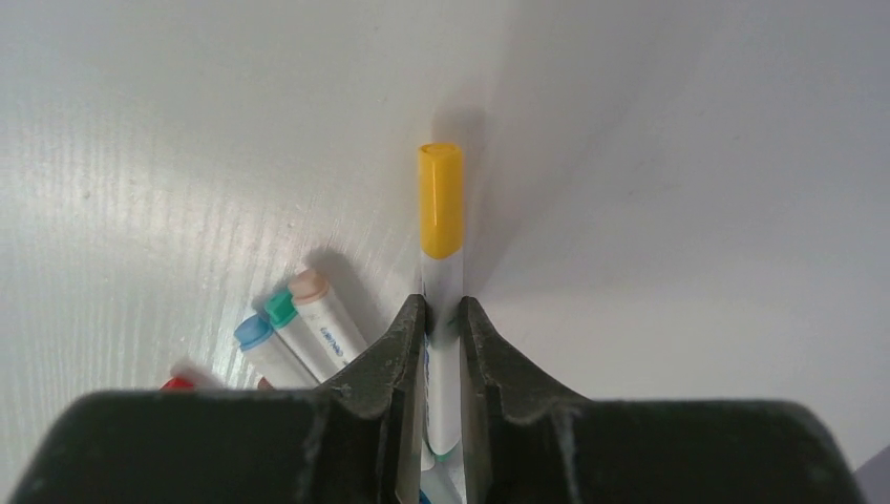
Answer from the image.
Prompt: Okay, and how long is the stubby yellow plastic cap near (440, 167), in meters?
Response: 0.032 meters

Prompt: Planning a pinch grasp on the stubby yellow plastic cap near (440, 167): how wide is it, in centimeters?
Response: 1.2 centimeters

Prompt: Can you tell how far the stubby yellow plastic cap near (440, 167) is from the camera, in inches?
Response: 4.6 inches

